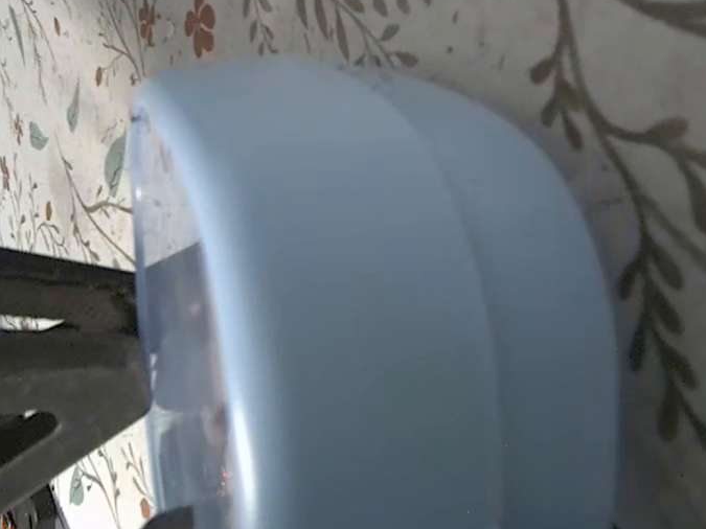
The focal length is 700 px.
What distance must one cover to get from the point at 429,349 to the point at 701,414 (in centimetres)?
4.3

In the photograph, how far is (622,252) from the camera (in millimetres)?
97

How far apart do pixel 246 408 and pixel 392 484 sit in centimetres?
1.6

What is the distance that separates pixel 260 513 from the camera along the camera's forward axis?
0.231ft

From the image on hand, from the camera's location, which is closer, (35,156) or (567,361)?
(567,361)

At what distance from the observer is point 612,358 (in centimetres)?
8.3

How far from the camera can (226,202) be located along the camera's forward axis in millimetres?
76

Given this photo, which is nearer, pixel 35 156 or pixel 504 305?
pixel 504 305

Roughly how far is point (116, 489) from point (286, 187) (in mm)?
261

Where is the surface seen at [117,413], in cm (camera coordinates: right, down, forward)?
(-4.6, 2.6, 14.7)

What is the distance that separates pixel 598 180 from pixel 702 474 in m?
0.04

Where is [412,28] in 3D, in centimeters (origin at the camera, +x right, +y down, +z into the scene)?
(1.1, -3.9, 12.0)

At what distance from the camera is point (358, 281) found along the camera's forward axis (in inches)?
2.93

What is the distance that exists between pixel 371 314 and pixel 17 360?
9.0cm

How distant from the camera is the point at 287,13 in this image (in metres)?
0.15

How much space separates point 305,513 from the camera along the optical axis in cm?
7.0

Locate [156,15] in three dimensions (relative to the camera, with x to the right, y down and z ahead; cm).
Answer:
(-5.8, -6.9, 20.3)

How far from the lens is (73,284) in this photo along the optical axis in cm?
15.3

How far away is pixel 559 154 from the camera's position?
0.10 meters

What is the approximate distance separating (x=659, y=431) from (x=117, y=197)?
201 mm
